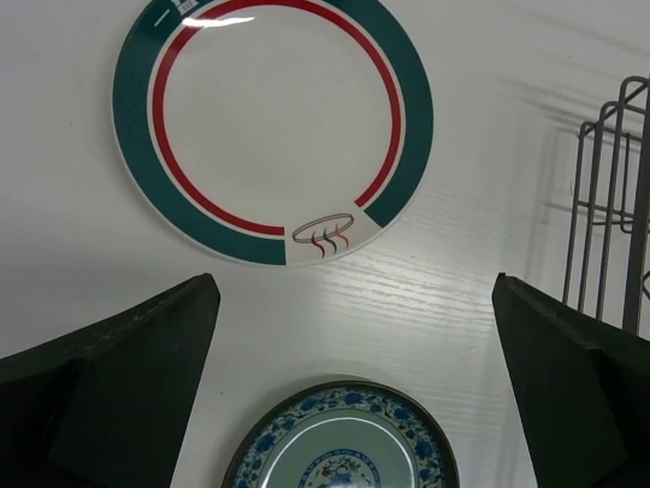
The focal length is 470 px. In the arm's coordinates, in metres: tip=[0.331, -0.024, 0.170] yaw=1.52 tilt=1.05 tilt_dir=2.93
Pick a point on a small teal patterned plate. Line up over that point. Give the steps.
Small teal patterned plate: at (349, 448)
Going straight down, the gripper lands at: (296, 295)
Error right in the picture ≈ 0.035 m
Error up in the picture ≈ -0.097 m
Picture right, in the arm's axes = (cos(yaw), sin(yaw)) = (cos(1.52), sin(1.52)) = (0.051, 0.999)
Picture up, in the arm's axes = (-sin(yaw), cos(yaw)) = (-0.999, 0.051)
Move = error right * picture right + error up * picture up = 0.035 * (0.051, 0.999) + (-0.097) * (-0.999, 0.051) = (0.099, 0.030) m
Target = tip + move = (0.331, -0.024) + (0.099, 0.030) = (0.430, 0.006) m
Distance to move = sqrt(0.099^2 + 0.030^2) = 0.103 m
Lined up already (within 0.02 m)? 0.103 >= 0.02, so no
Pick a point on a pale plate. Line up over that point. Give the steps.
Pale plate: at (275, 118)
Going straight down, the gripper lands at: (296, 295)
Error right in the picture ≈ -0.017 m
Error up in the picture ≈ 0.114 m
Picture right, in the arm's axes = (cos(yaw), sin(yaw)) = (cos(1.52), sin(1.52)) = (0.051, 0.999)
Picture up, in the arm's axes = (-sin(yaw), cos(yaw)) = (-0.999, 0.051)
Move = error right * picture right + error up * picture up = -0.017 * (0.051, 0.999) + 0.114 * (-0.999, 0.051) = (-0.115, -0.011) m
Target = tip + move = (0.331, -0.024) + (-0.115, -0.011) = (0.216, -0.035) m
Distance to move = sqrt((-0.115)^2 + (-0.011)^2) = 0.116 m
Lined up already (within 0.02 m)? 0.116 >= 0.02, so no
